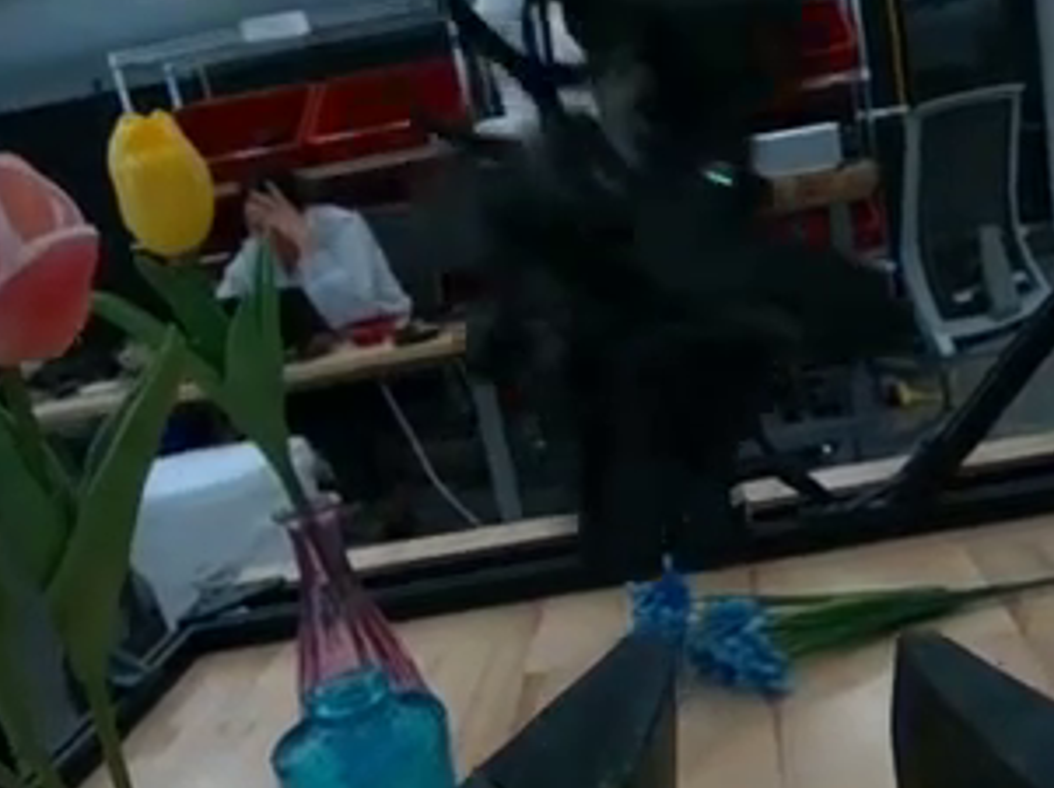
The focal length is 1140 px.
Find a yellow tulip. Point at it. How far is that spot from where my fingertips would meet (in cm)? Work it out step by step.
Where the fingertips would meet: pixel (802, 691), depth ≈ 11.0 cm
Yellow tulip: pixel (166, 183), depth ≈ 44.5 cm
Forward = object depth - fingertip depth = 44.5 - 11.0 = 33.5 cm
Right of the fingertips ≈ -22.0 cm
Down from the fingertips ≈ -14.1 cm
Distance = √(forward² + right² + down²) = √(33.5² + (-22.0)² + (-14.1)²) = 42.5 cm
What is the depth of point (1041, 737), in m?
0.082
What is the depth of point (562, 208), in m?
0.345
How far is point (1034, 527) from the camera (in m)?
0.764
